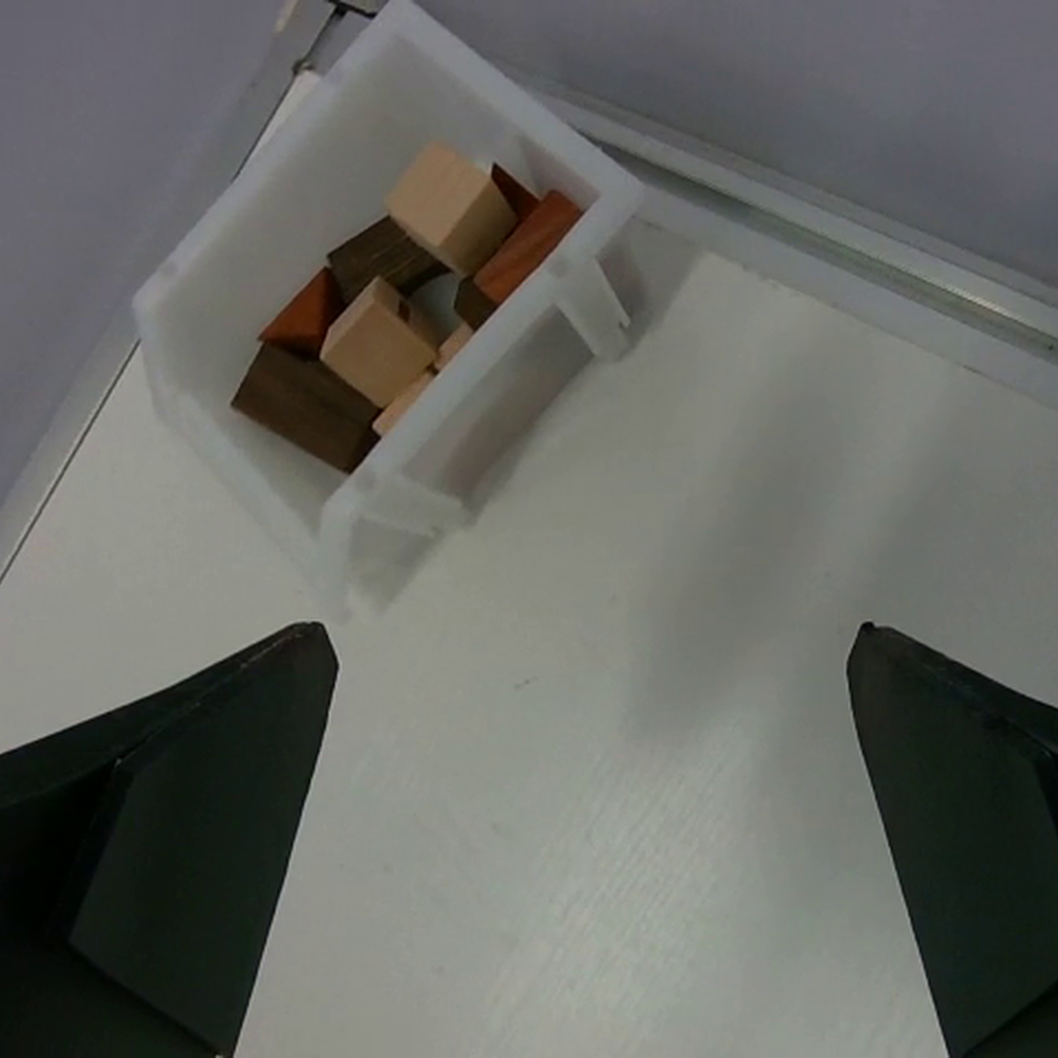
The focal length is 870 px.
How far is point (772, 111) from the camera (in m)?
0.337
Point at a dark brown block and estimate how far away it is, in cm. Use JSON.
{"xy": [380, 252], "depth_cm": 33.5}
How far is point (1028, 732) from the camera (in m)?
0.092
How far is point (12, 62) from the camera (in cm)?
32.7
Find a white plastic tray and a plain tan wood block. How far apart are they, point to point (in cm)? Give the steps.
White plastic tray: at (408, 87), depth ≈ 31.6 cm
Plain tan wood block: at (448, 203), depth ≈ 29.8 cm
Difference in the image plane ≈ 5.3 cm
Depth difference = 31.6 − 29.8 = 1.8 cm
Total distance = √(difference in the image plane² + depth difference²) = √(5.3² + 1.8²) = 5.6 cm
